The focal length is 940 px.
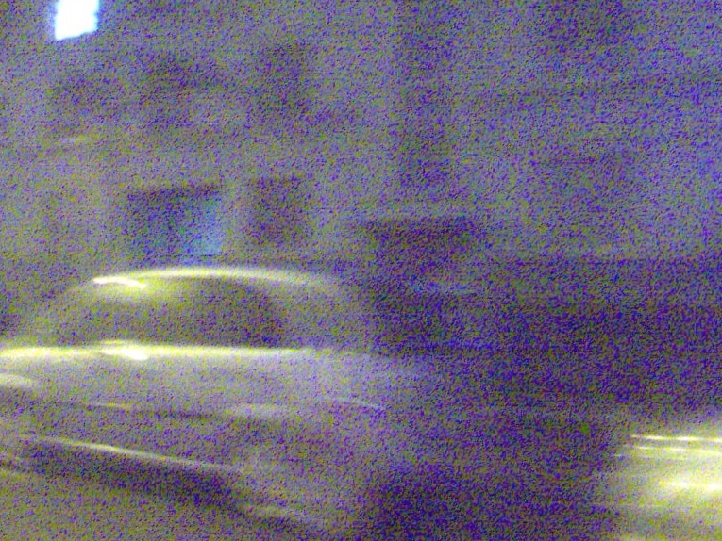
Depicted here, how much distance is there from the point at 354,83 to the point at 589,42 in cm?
485

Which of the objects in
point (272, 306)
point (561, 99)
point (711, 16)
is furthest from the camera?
point (561, 99)

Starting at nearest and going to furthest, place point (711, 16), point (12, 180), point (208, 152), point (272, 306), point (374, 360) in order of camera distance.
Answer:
point (374, 360) → point (272, 306) → point (711, 16) → point (208, 152) → point (12, 180)

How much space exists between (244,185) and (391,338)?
669 inches

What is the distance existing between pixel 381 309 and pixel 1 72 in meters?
24.6

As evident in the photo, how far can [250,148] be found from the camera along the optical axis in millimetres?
22151

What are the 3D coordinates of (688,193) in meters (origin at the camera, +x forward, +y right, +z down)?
(17.67, 5.44, -1.30)

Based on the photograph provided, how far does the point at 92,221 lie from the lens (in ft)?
81.0

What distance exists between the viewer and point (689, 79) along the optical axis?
17671mm

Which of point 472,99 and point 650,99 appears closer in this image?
point 650,99

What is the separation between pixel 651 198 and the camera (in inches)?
706

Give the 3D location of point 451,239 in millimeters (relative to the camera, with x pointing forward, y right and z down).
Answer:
(20358, 1777, -620)

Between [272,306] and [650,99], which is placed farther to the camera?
[650,99]

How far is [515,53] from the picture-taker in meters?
19.1

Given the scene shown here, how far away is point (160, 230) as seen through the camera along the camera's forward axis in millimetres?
25927

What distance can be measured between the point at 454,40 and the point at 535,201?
3.74 meters

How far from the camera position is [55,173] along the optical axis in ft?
83.7

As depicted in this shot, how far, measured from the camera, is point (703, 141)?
17.6 m

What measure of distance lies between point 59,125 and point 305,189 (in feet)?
28.1

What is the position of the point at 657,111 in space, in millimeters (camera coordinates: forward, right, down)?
(17897, 5037, -2717)

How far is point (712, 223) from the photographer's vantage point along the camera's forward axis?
17.5 m

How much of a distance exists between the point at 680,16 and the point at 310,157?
7.67 m

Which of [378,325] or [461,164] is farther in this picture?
[461,164]
